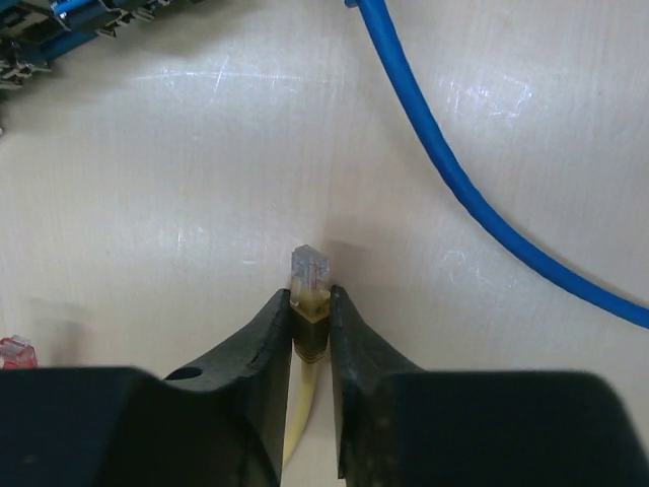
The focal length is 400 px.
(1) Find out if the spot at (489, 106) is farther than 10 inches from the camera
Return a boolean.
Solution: False
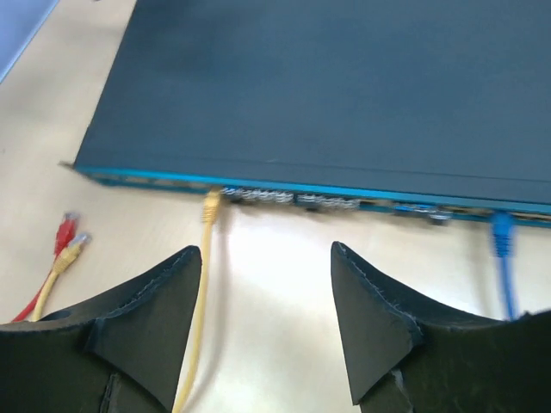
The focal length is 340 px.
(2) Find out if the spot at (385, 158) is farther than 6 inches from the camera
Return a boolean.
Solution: True
